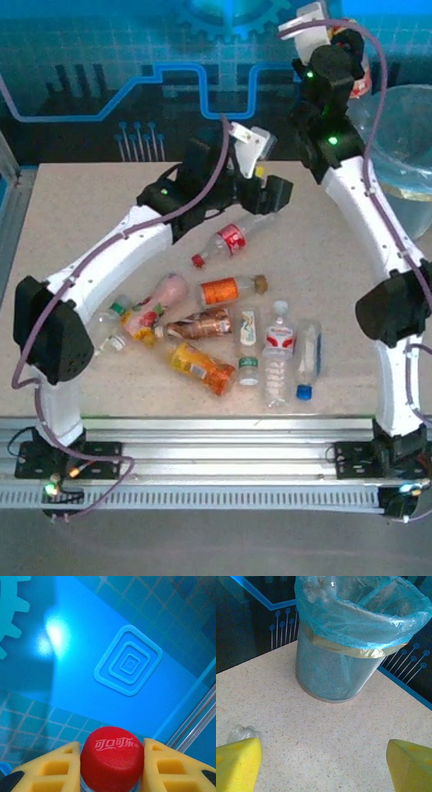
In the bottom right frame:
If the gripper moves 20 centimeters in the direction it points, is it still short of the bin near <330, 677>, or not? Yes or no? Yes
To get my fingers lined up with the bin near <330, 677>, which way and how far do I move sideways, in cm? It comes to 1.5 centimeters right.
